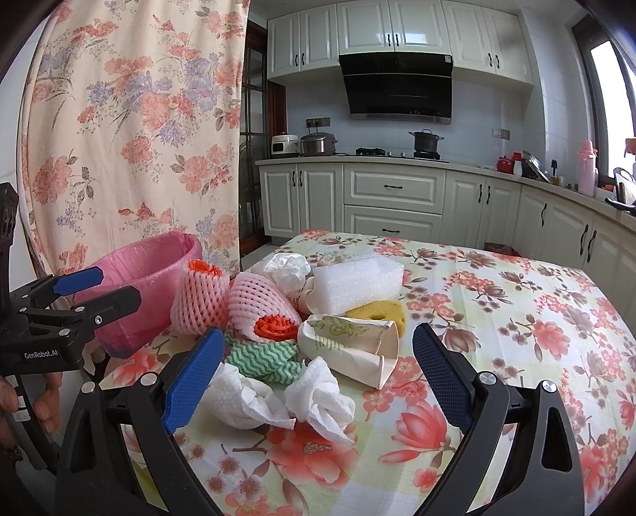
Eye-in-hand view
[request] How wide is the white foam block, for grasping purposes in metres?
[reply] 0.050
[request] Give an estimate of the distance between the yellow sponge near <378, 310> and the white foam block near <348, 285>. I need it in metres.
[reply] 0.047
[request] Out of the green wavy cloth and the yellow sponge, which is closer in?
[reply] green wavy cloth
